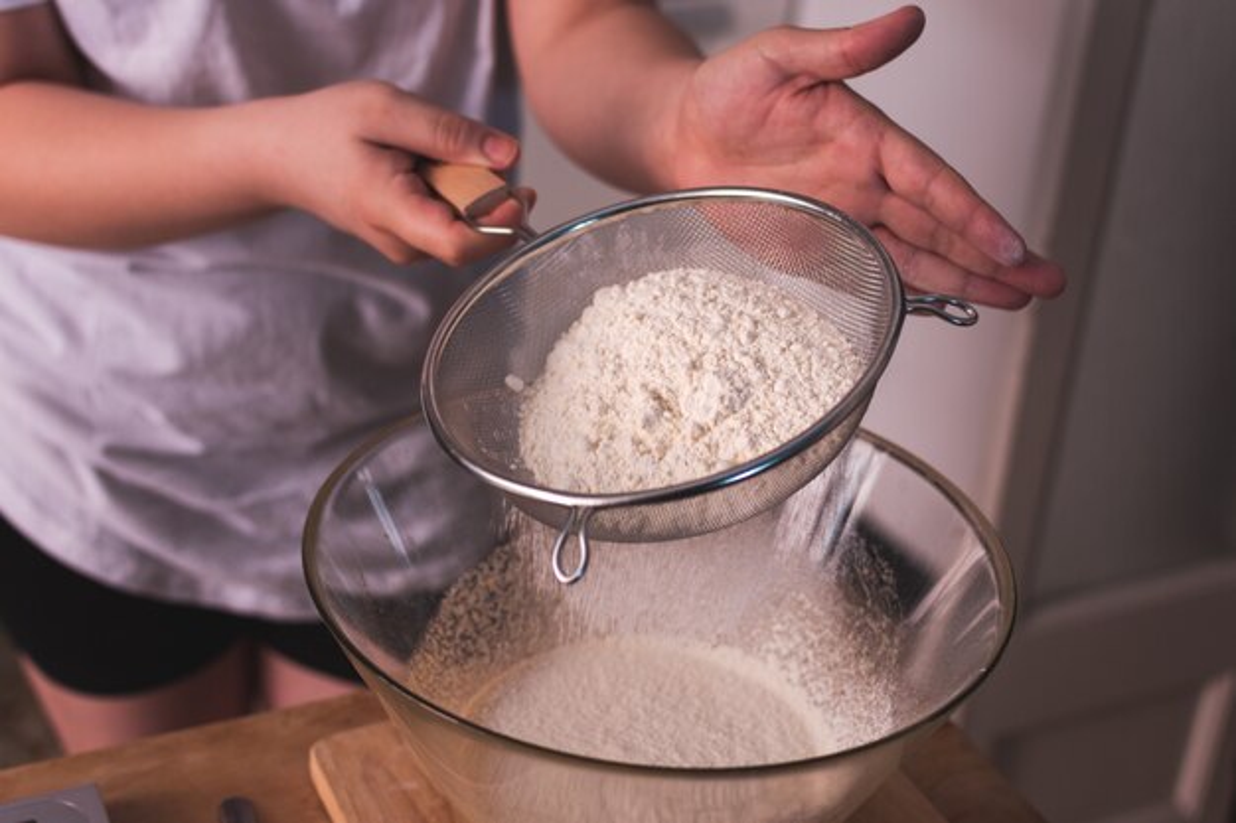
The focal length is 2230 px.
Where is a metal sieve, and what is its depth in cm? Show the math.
Pixel: (622, 257)
Edges: (421, 391), (966, 304)
Apparent size = sqrt((966 - 421)^2 + (391 - 304)^2) = 552 px
Actual size: about 23.2 cm
Depth = focal length * actual size / apparent size = 2230 * 23.2 / 552 = 93.7 cm
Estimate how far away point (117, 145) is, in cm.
101.6
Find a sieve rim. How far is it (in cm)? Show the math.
Pixel: (697, 482)
Edges: (421, 403), (903, 300)
Apparent size = sqrt((903 - 421)^2 + (403 - 300)^2) = 493 px
Actual size: about 18.8 cm
Depth = focal length * actual size / apparent size = 2230 * 18.8 / 493 = 85.0 cm
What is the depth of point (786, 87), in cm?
93.3
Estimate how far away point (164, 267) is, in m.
1.108
